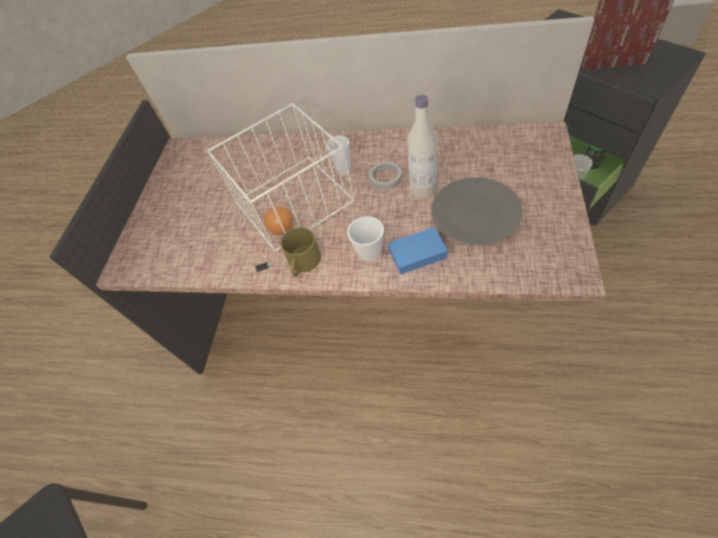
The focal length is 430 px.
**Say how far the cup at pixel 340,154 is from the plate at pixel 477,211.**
about 0.42 meters

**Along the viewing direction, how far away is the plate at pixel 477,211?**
about 1.19 meters

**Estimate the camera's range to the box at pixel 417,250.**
about 1.10 meters

